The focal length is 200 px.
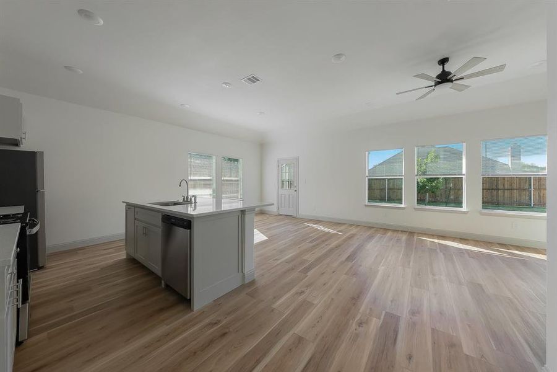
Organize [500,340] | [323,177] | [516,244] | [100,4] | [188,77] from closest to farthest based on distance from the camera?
[500,340] → [100,4] → [188,77] → [516,244] → [323,177]

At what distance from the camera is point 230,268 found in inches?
90.5

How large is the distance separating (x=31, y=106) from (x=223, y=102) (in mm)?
3114

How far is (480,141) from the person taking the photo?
4312 millimetres

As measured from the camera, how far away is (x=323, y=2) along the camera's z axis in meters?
1.95

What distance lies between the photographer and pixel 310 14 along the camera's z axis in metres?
2.09

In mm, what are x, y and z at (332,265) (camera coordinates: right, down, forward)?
(811, 1191, 3041)

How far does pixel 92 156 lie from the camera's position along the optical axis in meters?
4.00

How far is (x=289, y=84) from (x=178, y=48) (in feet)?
5.83

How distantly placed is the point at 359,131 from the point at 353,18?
13.1 ft

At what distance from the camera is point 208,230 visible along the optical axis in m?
2.05

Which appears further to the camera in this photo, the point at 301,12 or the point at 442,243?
the point at 442,243

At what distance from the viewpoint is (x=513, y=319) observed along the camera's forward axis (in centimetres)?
185

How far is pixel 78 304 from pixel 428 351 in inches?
126

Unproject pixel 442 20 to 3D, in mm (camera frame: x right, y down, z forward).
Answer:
(1745, -1758, 2164)

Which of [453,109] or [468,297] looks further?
[453,109]

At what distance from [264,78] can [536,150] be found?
5.32 metres

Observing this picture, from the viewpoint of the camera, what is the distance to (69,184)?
3762mm

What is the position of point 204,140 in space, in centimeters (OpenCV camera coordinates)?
(-219, -135, 602)

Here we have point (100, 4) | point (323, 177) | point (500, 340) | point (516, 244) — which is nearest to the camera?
point (500, 340)

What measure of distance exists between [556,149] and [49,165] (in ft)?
20.1

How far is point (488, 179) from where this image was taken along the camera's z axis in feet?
14.2

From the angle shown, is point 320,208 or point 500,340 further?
point 320,208
